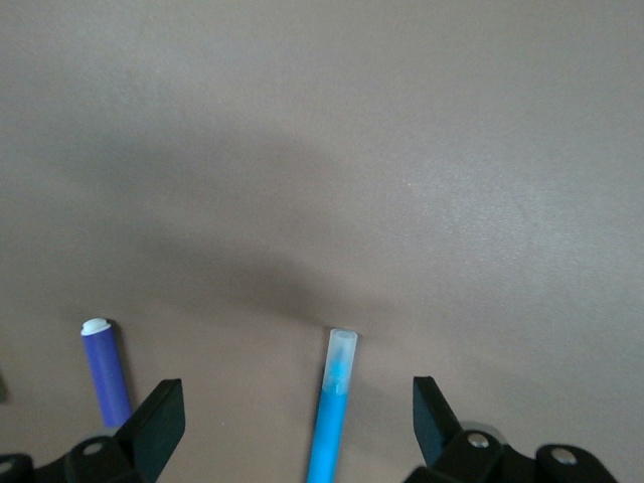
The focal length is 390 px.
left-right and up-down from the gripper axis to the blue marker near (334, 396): right 1.7 cm, down 3.4 cm
